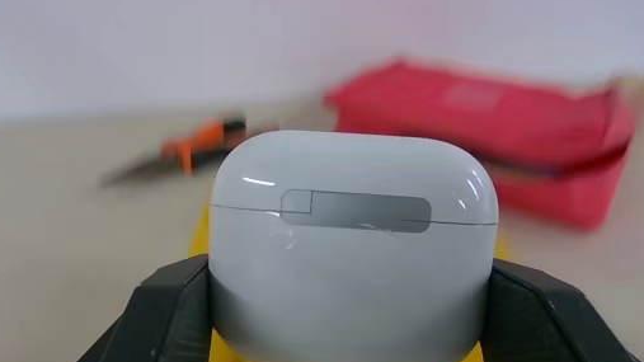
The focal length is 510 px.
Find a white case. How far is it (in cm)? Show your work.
Location: (351, 257)
Edges: (211, 245), (491, 262)
Size in the image = sqrt((491 - 211)^2 + (262 - 245)^2) = 281 px
Actual size: about 4.8 cm
Distance from the camera = focal length * actual size / size in the image = 510 * 4.8 / 281 = 8.7 cm
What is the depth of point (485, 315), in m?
0.090
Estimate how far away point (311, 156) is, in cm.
8.7
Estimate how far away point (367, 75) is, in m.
0.489
